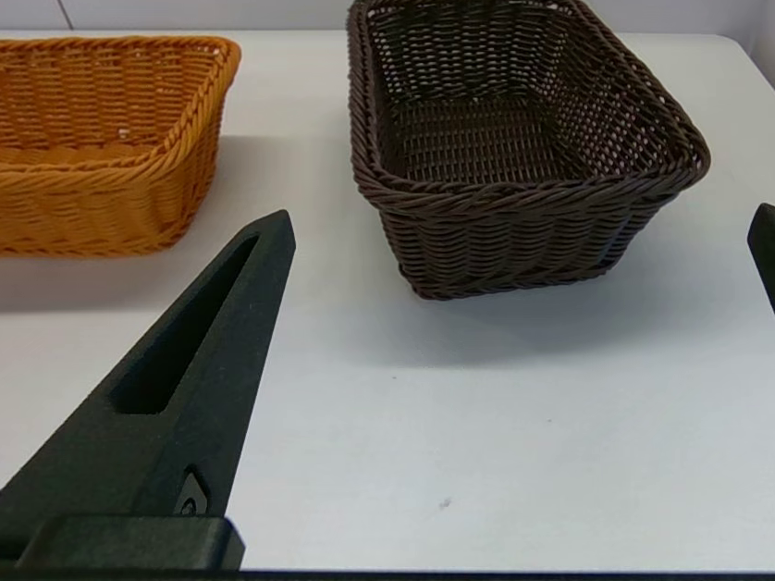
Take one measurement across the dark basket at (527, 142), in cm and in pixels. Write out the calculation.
Physical span ≈ 19.1 cm
Opposite edges: (353, 155), (684, 111)
Apparent span = sqrt((684 - 353)^2 + (155 - 111)^2) = 334 px
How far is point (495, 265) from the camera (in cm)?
33.5
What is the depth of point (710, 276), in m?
0.376
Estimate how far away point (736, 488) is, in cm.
26.9
